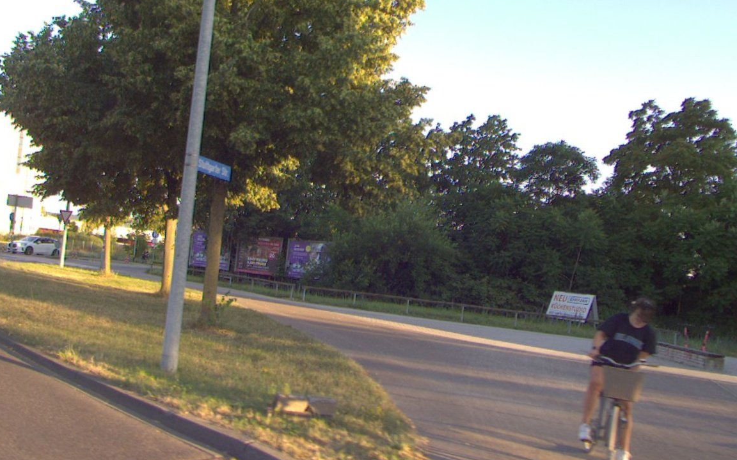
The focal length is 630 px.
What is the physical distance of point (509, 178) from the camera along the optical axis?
4467cm

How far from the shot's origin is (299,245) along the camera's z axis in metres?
44.1

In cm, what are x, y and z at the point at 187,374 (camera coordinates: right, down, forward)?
(-235, 180, 797)

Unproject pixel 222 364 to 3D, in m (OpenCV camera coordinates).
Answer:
(-2.22, 1.96, 9.35)

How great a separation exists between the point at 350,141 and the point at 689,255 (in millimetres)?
34689

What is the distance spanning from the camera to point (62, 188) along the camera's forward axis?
17987 millimetres

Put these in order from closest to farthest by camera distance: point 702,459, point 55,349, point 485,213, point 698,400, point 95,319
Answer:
point 702,459, point 55,349, point 698,400, point 95,319, point 485,213

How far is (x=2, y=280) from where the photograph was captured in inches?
735

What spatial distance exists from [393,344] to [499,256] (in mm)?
24650

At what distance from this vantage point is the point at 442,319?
95.3ft

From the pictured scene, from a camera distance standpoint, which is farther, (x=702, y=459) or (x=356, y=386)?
(x=356, y=386)

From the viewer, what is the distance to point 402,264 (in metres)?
41.2

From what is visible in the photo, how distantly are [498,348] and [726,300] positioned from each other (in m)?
28.0

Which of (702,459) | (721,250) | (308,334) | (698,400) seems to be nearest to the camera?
(702,459)

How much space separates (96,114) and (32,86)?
1230 mm

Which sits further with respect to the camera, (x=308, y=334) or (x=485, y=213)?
(x=485, y=213)

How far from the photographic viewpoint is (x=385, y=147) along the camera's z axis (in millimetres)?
12590

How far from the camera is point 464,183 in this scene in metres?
50.2

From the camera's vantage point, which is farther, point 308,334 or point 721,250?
point 721,250

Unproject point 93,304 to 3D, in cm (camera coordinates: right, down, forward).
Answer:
(-718, 186, 1611)

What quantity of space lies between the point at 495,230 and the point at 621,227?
29.4ft

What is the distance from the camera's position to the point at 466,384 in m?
10.6

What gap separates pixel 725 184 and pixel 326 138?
136 ft
